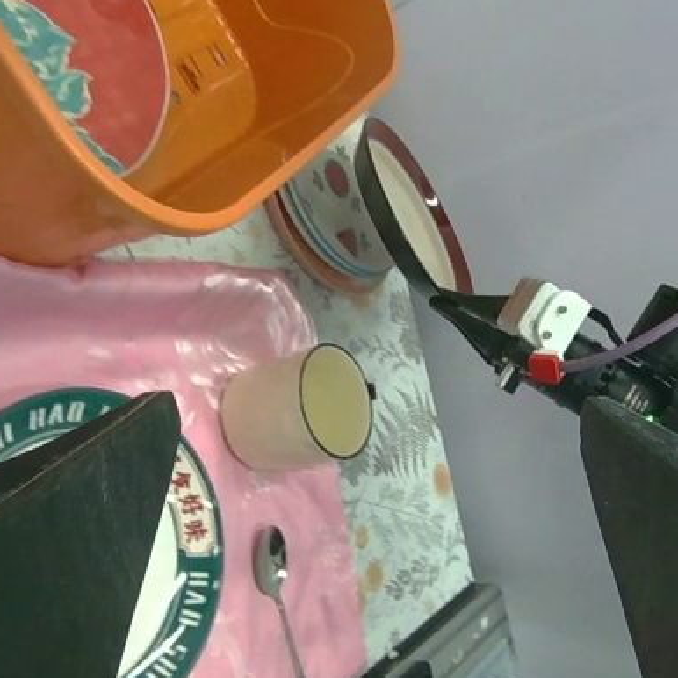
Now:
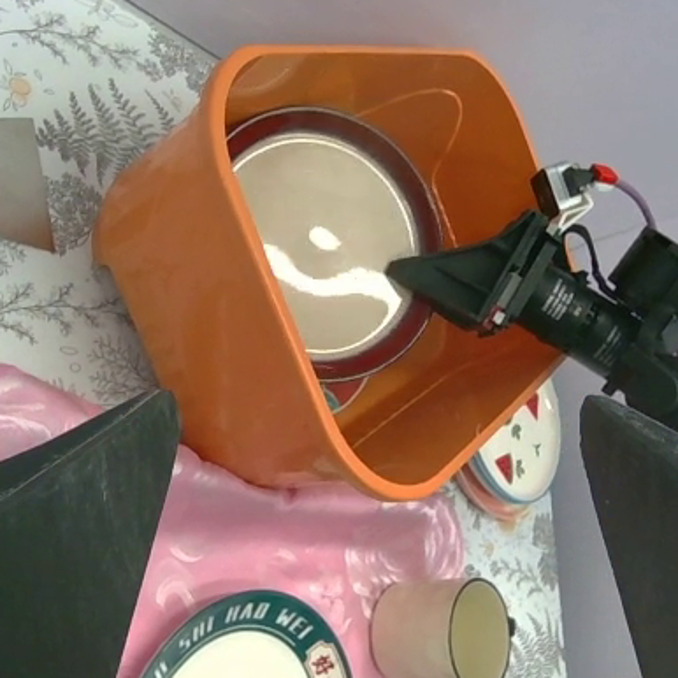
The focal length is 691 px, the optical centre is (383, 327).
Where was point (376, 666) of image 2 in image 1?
[234, 454]
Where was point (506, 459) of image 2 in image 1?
[349, 234]
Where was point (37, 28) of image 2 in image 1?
out of view
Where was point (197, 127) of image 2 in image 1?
out of view
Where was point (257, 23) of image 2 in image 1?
out of view
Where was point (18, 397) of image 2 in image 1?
out of view
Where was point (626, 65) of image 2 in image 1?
out of view
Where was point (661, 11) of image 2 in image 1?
out of view
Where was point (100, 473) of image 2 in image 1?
on the gripper
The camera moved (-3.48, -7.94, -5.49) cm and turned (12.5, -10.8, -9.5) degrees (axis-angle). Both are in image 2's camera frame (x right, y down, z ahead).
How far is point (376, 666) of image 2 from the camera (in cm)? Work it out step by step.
Same point in image 1: (234, 454)
Lens distortion: small
With the camera's turn undone = (234, 454) rotated by (-12.5, 10.8, 9.5) degrees = (329, 596)
Parallax in y = 596 − 666 = -70 px
Pixels from centre = 596 − 327 = 269 px
Depth = (focal length × move down − pixels from centre × move ahead) ÷ parallax = (691 × (-7.94) − 269 × (-5.49)) ÷ (-70) = (-5486.54 − (-1476.81)) ÷ (-70) = -4009.73 ÷ (-70) = 57.3 cm
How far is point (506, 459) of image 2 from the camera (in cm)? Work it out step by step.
Same point in image 1: (349, 234)
Lens distortion: small
With the camera's turn undone = (349, 234) rotated by (-12.5, 10.8, 9.5) degrees = (483, 392)
Parallax in y = 392 − 459 = -67 px
Pixels from centre = 392 − 327 = 65 px
Depth = (focal length × move down − pixels from centre × move ahead) ÷ parallax = (691 × (-7.94) − 65 × (-5.49)) ÷ (-67) = (-5486.54 − (-356.85)) ÷ (-67) = -5129.69 ÷ (-67) = 76.6 cm
